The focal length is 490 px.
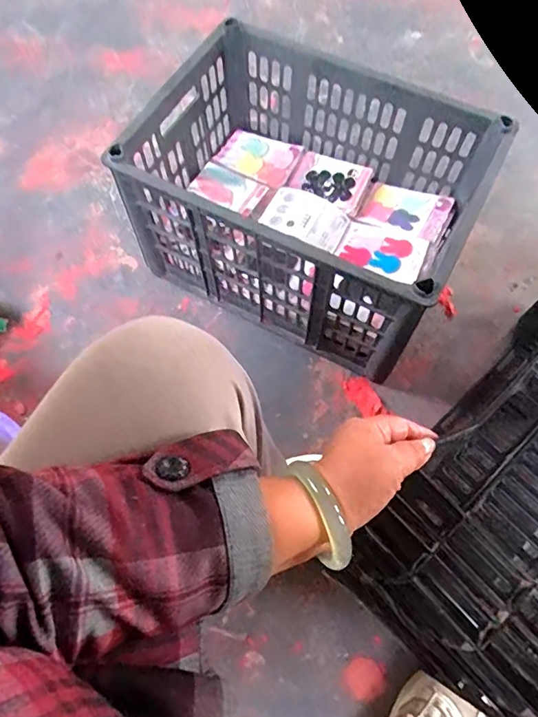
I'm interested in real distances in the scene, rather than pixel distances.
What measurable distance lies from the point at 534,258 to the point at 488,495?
0.703m

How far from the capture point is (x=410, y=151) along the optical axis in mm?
782

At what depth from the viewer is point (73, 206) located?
0.952 meters

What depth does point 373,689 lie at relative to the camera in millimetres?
655

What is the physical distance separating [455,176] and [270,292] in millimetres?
349

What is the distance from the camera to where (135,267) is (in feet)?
3.014

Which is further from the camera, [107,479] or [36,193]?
[36,193]

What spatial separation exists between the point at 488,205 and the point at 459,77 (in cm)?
35.9

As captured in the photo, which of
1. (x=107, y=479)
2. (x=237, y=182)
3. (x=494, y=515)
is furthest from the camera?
(x=237, y=182)

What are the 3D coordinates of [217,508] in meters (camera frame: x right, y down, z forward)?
(-0.030, 0.088, 0.288)

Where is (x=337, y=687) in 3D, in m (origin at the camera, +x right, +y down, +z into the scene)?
(0.092, 0.443, 0.659)

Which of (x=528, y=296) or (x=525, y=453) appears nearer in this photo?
(x=525, y=453)

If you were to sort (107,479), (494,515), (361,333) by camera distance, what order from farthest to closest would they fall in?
(361,333), (494,515), (107,479)

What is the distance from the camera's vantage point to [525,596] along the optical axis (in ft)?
1.109

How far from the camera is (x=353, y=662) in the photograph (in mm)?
668

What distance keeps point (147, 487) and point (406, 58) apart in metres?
1.197

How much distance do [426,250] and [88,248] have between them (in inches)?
23.98

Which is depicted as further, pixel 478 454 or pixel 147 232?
pixel 147 232

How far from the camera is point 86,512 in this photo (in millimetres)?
259

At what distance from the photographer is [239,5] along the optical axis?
110.3cm

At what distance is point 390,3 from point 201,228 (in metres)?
0.971

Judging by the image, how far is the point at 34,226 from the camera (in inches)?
36.70

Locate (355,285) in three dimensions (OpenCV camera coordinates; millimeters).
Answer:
(111, -93, 629)
